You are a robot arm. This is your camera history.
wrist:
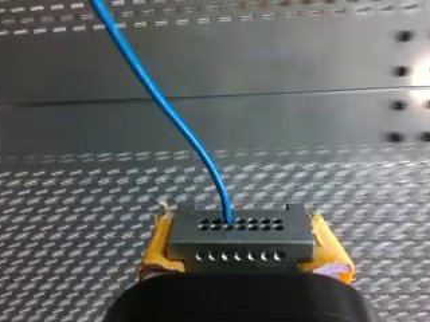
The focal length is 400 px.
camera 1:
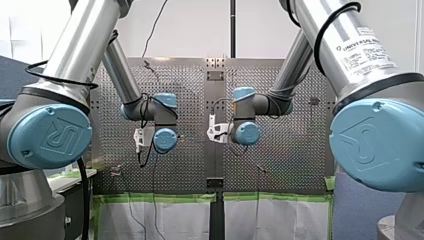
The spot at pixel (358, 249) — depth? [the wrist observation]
40.5cm

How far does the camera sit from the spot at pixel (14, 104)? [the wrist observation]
42.1cm

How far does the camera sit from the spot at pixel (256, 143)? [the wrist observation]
39.5cm

